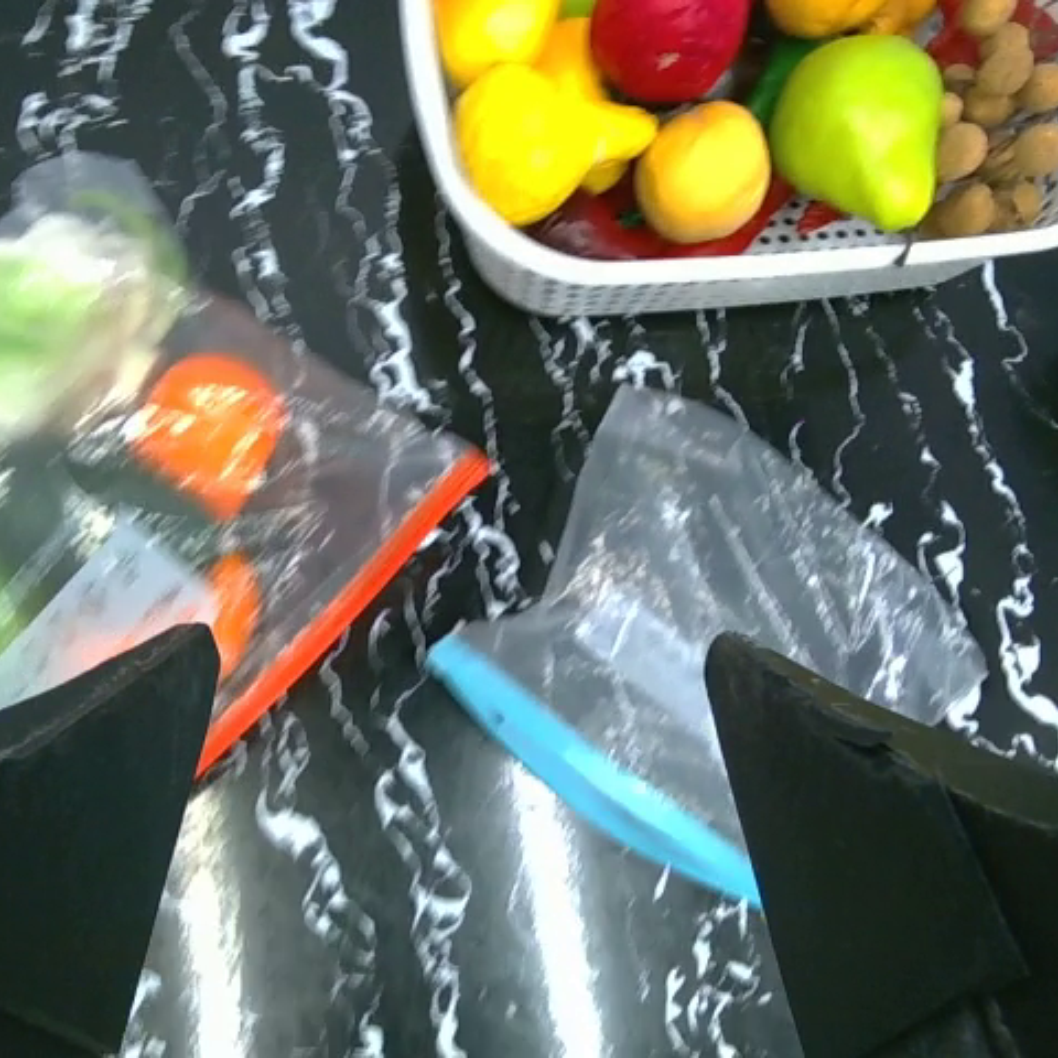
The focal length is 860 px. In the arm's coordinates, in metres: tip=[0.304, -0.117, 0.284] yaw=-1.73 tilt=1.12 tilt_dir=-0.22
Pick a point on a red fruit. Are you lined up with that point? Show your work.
Red fruit: pixel (662, 49)
Spot straight below the gripper: (397, 716)
Error right in the picture ≈ 0.097 m
Error up in the picture ≈ 0.271 m
Picture right, in the arm's axes = (cos(yaw), sin(yaw)) = (cos(-1.73), sin(-1.73)) = (-0.159, -0.987)
Picture up, in the arm's axes = (-sin(yaw), cos(yaw)) = (0.987, -0.159)
Move = error right × picture right + error up × picture up = 0.097 × (-0.159, -0.987) + 0.271 × (0.987, -0.159) = (0.252, -0.139) m
Target = tip + move = (0.304, -0.117) + (0.252, -0.139) = (0.556, -0.256) m
Length of the move = √(0.252² + (-0.139)²) = 0.288 m
Lined up (within 0.02 m)? 0.288 ≥ 0.02, so no
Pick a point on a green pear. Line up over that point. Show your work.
Green pear: pixel (854, 131)
Spot straight below the gripper: (397, 716)
Error right in the picture ≈ 0.192 m
Error up in the picture ≈ 0.256 m
Picture right, in the arm's axes = (cos(yaw), sin(yaw)) = (cos(-1.73), sin(-1.73)) = (-0.159, -0.987)
Picture up, in the arm's axes = (-sin(yaw), cos(yaw)) = (0.987, -0.159)
Move = error right × picture right + error up × picture up = 0.192 × (-0.159, -0.987) + 0.256 × (0.987, -0.159) = (0.222, -0.230) m
Target = tip + move = (0.304, -0.117) + (0.222, -0.230) = (0.526, -0.347) m
Length of the move = √(0.222² + (-0.230)²) = 0.320 m
Lined up before moving (within 0.02 m)? 0.320 ≥ 0.02, so no
